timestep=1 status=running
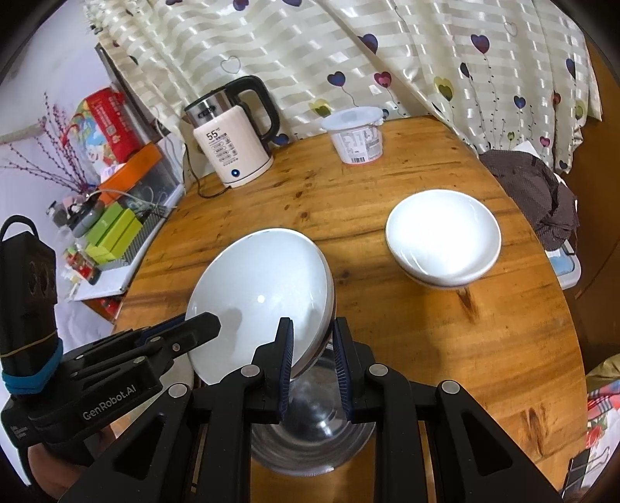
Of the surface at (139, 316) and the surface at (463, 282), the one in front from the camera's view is the surface at (463, 282).
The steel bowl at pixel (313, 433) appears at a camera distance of 0.170 m.
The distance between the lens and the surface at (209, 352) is 0.150 m.
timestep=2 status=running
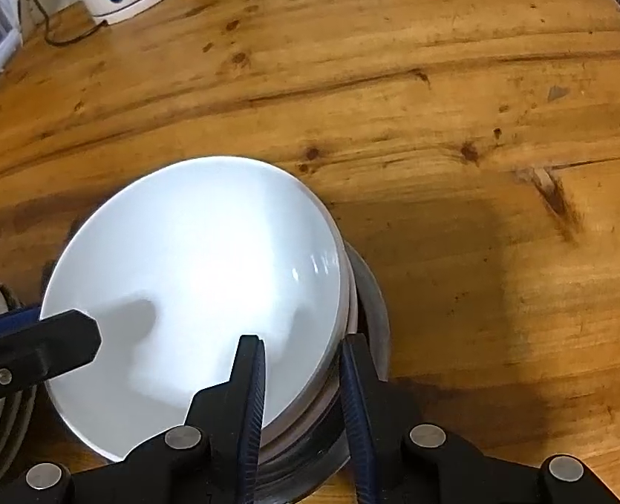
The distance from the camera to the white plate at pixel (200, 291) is 0.169 m.
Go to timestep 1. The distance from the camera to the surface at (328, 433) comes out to 0.166 m.
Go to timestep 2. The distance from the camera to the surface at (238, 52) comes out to 0.349 m.
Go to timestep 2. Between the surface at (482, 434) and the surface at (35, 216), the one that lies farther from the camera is the surface at (35, 216).
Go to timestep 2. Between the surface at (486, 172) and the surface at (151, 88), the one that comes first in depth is the surface at (486, 172).
